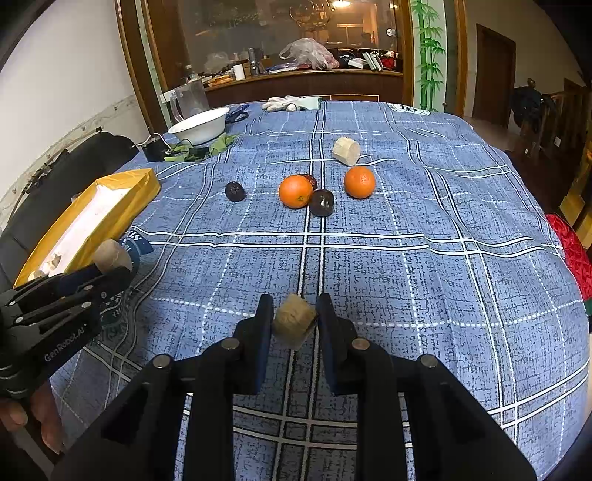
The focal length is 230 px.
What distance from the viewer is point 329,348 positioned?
0.074 m

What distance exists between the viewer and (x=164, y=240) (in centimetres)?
23.4

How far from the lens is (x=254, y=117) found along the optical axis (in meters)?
0.515

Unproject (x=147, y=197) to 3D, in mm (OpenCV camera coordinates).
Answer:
(-226, -73, 296)

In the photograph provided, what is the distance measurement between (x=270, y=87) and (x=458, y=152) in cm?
80.4

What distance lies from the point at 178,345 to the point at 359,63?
104.7 cm

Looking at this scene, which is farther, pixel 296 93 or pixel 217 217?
pixel 296 93

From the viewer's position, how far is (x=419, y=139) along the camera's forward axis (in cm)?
32.8

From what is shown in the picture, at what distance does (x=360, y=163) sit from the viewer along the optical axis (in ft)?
0.964

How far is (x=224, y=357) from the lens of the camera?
6.6cm

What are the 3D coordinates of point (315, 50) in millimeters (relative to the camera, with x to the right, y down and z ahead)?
(93, -791, 675)

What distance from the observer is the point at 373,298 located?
0.519ft

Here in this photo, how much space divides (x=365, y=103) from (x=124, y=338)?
0.683 m

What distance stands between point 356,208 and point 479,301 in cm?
15.3

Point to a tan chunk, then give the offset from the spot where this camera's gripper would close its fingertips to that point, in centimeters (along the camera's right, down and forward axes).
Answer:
(294, 320), offset (0.0, -0.2, -3.1)

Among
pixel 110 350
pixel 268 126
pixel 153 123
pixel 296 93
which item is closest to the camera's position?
pixel 110 350

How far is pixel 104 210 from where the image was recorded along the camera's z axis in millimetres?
324

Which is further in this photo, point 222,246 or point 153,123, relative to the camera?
point 153,123
